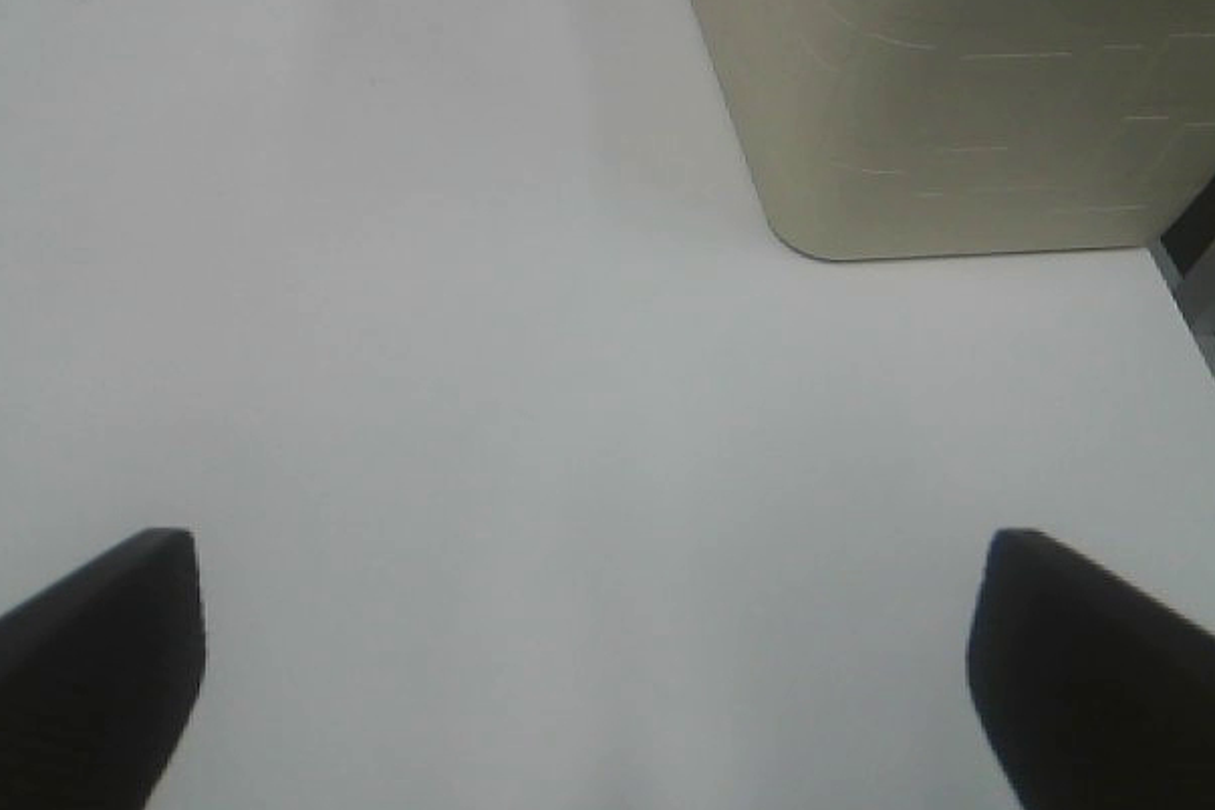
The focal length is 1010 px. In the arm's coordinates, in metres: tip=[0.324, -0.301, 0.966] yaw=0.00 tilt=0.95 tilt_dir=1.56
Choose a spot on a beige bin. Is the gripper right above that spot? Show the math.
Beige bin: at (962, 73)
Spot straight below the gripper: below the image
Offset right in the image: about 0.157 m
Offset up in the image: about 0.268 m
Image right, in the arm's axes = (cos(yaw), sin(yaw)) = (cos(0.00), sin(0.00)) = (1.000, 0.000)
Image up, in the arm's axes = (-sin(yaw), cos(yaw)) = (0.000, 1.000)
Move = offset right * image right + offset up * image up = 0.157 * (1.000, 0.000) + 0.268 * (0.000, 1.000) = (0.157, 0.268) m
New position = tip + move = (0.324, -0.301) + (0.157, 0.268) = (0.481, -0.033) m
Distance to move = sqrt(0.157^2 + 0.268^2) = 0.311 m
Lined up (within 0.02 m)? 0.311 >= 0.02, so no
